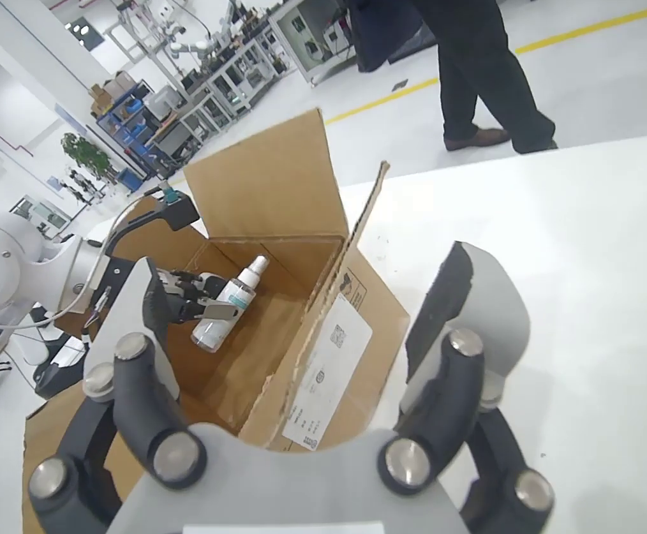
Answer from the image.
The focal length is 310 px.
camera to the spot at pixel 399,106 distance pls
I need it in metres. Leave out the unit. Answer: 2.06
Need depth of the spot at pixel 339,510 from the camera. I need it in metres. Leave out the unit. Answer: 0.06
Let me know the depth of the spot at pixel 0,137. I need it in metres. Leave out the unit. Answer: 4.94
